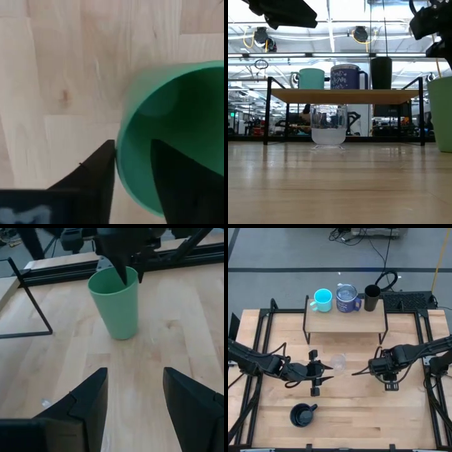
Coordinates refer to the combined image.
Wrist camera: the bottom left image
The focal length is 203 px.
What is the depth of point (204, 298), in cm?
44.7
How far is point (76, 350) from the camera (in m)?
0.414
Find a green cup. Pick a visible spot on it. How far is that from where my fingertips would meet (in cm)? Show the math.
Where the fingertips would meet: pixel (136, 378), depth ≈ 11.0 cm
Green cup: pixel (116, 302), depth ≈ 31.9 cm
Forward = object depth − fingertip depth = 31.9 − 11.0 = 20.9 cm
Right of the fingertips ≈ -1.3 cm
Down from the fingertips ≈ -8.3 cm
Distance = √(forward² + right² + down²) = √(20.9² + (-1.3)² + (-8.3)²) = 22.5 cm
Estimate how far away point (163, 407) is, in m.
0.302
